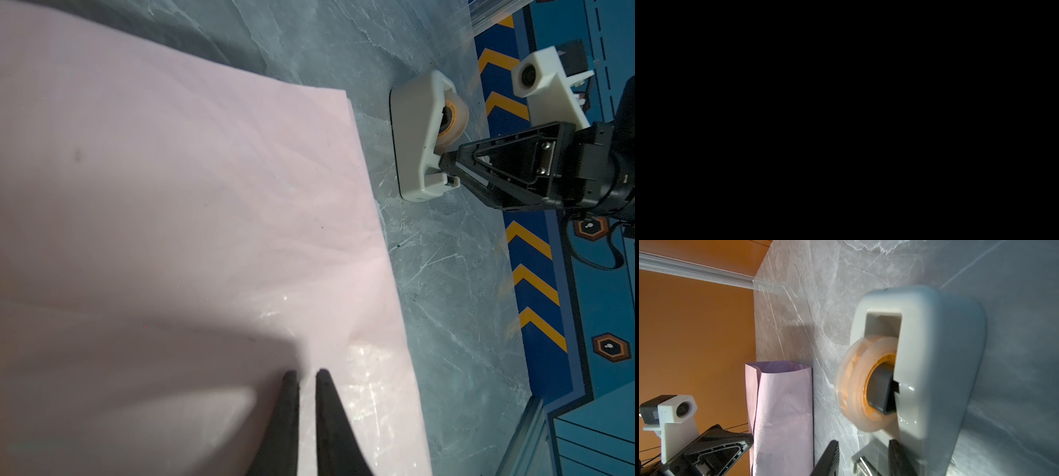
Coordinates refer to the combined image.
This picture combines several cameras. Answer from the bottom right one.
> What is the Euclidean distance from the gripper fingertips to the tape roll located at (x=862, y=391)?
Around 4.1 centimetres.
